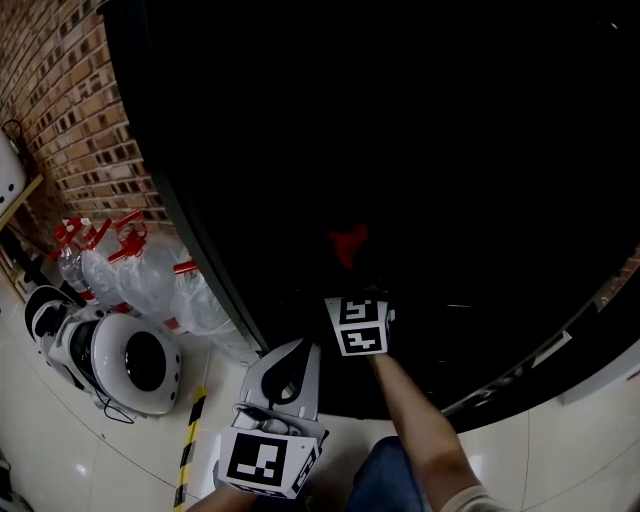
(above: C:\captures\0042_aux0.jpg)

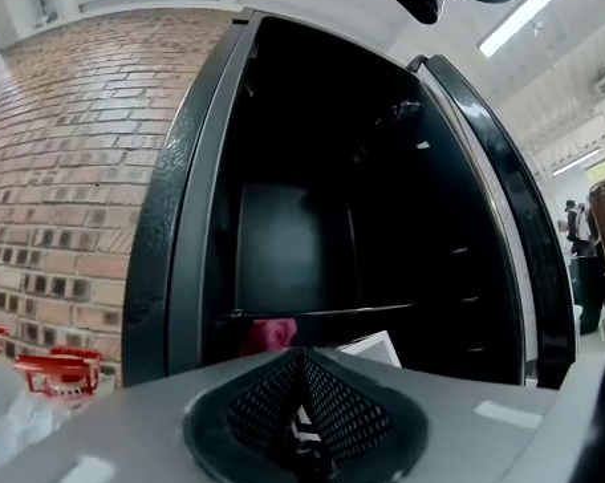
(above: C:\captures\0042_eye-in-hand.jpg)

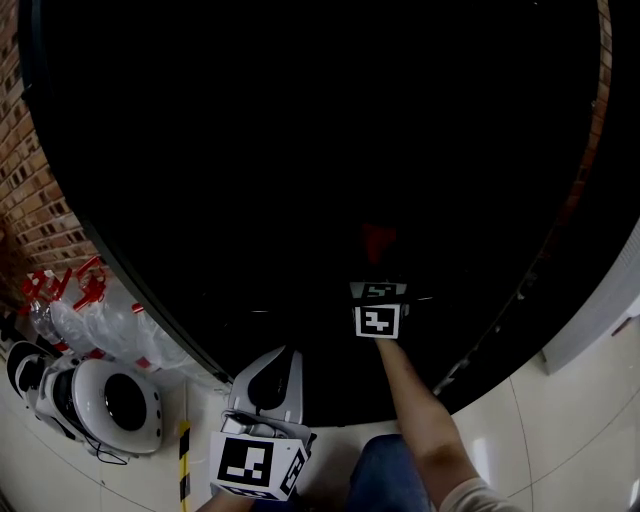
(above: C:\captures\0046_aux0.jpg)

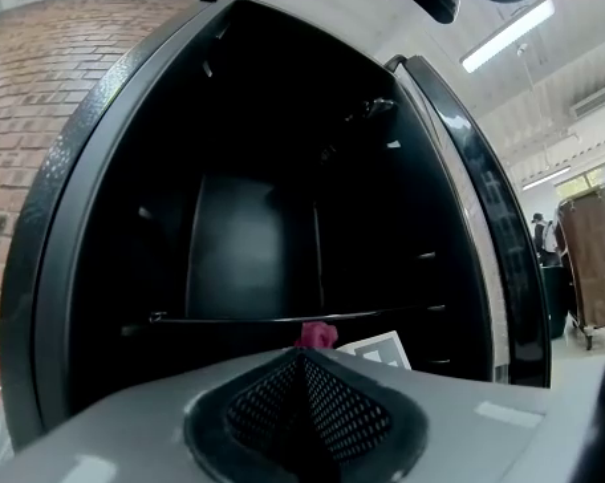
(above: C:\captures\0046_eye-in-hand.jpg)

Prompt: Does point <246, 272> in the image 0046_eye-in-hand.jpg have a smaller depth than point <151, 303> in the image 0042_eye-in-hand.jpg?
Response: no

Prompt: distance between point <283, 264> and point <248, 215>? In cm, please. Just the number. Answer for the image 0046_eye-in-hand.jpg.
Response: 13.0

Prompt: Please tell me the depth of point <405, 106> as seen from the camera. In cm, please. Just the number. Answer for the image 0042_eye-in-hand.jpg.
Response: 30.9

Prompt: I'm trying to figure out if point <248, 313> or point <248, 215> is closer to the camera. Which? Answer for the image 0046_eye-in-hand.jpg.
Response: point <248, 313>

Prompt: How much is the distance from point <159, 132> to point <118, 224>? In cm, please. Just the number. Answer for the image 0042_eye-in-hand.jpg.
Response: 29.7

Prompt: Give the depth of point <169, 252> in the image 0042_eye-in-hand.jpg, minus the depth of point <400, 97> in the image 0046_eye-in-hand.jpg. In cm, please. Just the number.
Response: -20.2

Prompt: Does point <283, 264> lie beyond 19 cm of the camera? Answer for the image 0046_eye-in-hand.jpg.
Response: yes

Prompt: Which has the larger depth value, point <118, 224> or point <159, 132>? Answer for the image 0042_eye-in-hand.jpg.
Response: point <159, 132>

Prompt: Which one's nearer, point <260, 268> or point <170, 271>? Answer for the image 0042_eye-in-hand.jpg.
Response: point <170, 271>

